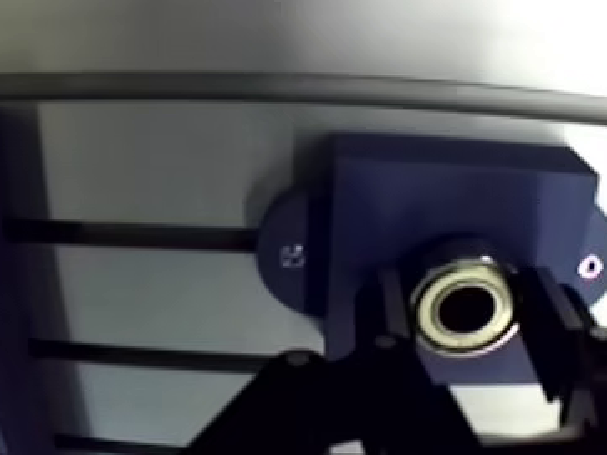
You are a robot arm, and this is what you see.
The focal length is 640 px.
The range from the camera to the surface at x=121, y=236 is 21.2 cm.
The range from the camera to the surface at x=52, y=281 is 21.6 cm.
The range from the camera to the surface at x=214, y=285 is 21.3 cm.
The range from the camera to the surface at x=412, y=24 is 17.3 cm.
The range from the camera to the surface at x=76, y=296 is 21.7 cm.
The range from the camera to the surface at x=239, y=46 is 17.8 cm.
